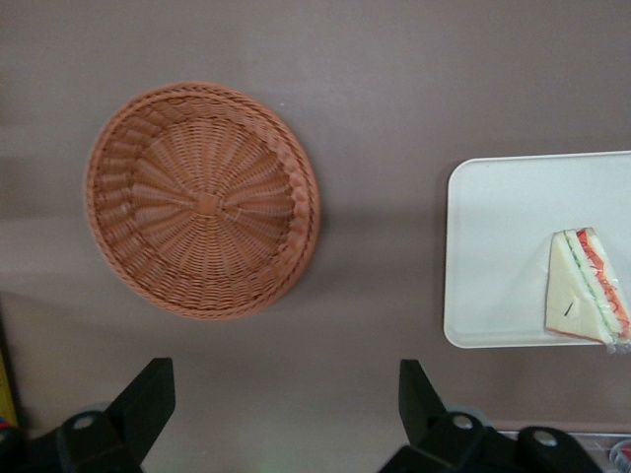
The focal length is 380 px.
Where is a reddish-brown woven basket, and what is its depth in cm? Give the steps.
Location: (202, 201)
Edge pixels: (202, 83), (202, 318)
Apparent size = 318 - 83 = 235 px
Actual size ≈ 29.1 cm
Depth = focal length * actual size / apparent size = 380 * 29.1 / 235 = 47.1 cm
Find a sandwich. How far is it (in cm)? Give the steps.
Location: (586, 303)
Edge pixels: (588, 228), (588, 338)
Apparent size = 338 - 228 = 110 px
Actual size ≈ 14.4 cm
Depth = focal length * actual size / apparent size = 380 * 14.4 / 110 = 49.7 cm
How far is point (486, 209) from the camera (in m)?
0.499
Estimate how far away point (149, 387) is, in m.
0.126
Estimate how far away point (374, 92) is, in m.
0.471
